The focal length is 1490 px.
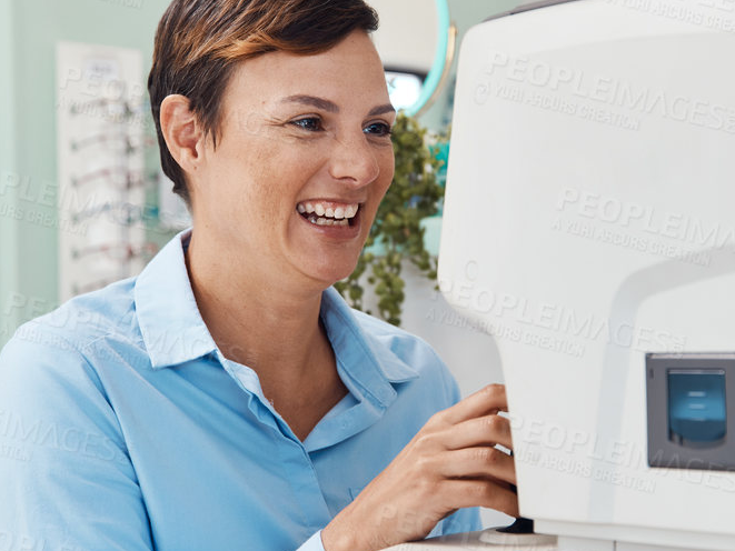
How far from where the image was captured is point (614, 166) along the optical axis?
0.93m

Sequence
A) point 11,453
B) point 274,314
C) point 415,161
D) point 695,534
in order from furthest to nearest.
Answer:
1. point 415,161
2. point 274,314
3. point 11,453
4. point 695,534

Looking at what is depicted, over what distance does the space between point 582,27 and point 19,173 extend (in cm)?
241

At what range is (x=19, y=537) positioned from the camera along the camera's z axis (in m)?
1.28

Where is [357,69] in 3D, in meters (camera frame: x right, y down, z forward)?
(-0.01, -0.20, 1.50)

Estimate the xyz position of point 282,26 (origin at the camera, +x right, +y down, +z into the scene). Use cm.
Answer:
(-8, -24, 146)

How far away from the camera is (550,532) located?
1.02 m

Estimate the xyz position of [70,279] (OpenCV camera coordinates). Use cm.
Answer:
(-62, 1, 325)

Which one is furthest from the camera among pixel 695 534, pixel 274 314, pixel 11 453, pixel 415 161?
pixel 415 161

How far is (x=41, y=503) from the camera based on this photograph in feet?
4.22

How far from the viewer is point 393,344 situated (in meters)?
1.72

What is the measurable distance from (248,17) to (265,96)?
0.25 feet

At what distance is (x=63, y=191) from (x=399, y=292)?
738mm

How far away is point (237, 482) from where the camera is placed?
1.40m

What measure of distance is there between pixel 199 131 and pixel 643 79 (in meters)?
0.71

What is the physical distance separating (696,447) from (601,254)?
14 cm

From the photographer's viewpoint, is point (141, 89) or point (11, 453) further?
point (141, 89)

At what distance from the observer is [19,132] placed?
10.5ft

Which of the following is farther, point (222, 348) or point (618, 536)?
point (222, 348)

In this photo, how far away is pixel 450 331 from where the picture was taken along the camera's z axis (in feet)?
11.6

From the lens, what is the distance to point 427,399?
5.37 ft

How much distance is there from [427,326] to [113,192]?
0.79 metres

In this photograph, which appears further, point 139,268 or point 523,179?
point 139,268
